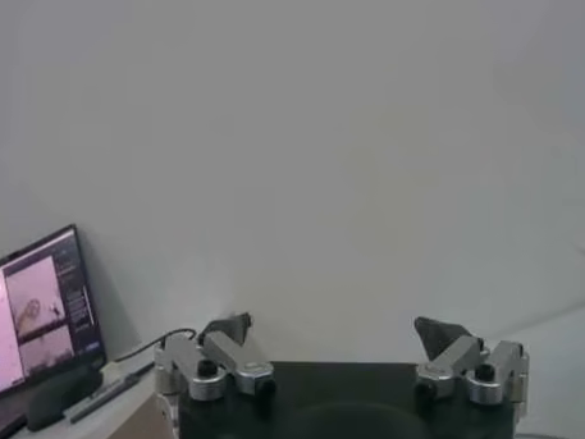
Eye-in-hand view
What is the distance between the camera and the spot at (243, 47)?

63 cm

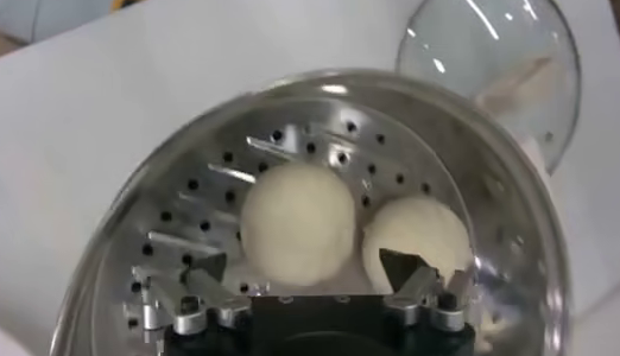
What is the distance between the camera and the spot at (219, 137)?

24 cm

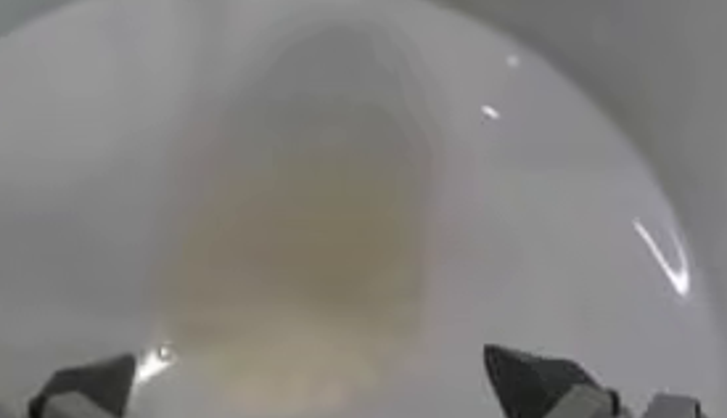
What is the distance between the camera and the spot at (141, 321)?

26 cm

